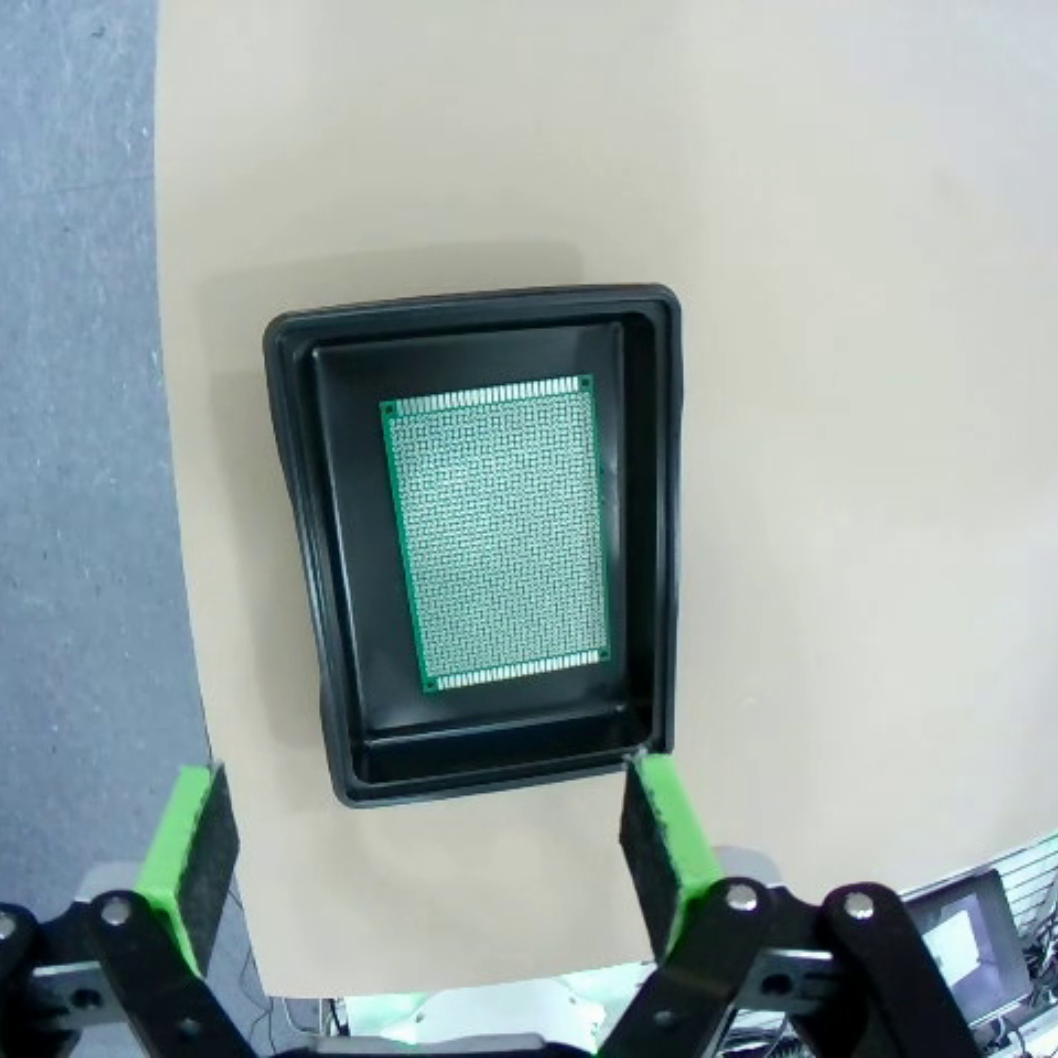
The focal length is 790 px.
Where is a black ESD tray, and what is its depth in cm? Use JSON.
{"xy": [400, 743], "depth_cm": 31.9}
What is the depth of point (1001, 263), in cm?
28.9
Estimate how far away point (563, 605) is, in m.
0.312
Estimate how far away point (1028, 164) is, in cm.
27.5
